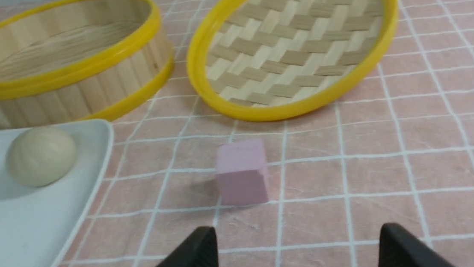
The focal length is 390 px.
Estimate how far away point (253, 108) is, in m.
0.358
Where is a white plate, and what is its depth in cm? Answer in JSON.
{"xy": [42, 211], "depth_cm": 30.5}
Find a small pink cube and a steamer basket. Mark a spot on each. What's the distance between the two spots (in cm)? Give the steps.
Small pink cube: pixel (241, 163), depth ≈ 27.3 cm
Steamer basket: pixel (297, 43), depth ≈ 42.0 cm
Offset across the image ≈ 13.3 cm
Depth offset = 42.0 - 27.3 = 14.7 cm
Straight-line distance = √(offset across the image² + depth offset²) = √(13.3² + 14.7²) = 19.8 cm
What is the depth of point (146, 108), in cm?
41.0
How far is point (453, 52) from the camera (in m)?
0.410
